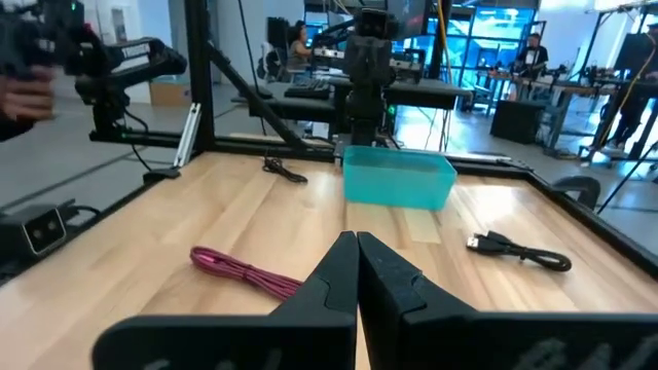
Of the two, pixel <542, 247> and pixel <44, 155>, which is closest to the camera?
Pixel <542, 247>
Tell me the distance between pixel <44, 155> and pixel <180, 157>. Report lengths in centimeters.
326.7 centimeters
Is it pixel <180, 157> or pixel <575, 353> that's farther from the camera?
Pixel <180, 157>
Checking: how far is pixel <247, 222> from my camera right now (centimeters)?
47.7 centimeters
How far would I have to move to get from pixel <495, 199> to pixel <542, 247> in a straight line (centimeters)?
15.9 centimeters
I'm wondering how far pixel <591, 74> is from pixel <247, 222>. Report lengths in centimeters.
528.3 centimeters
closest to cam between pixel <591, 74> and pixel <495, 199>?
Pixel <495, 199>
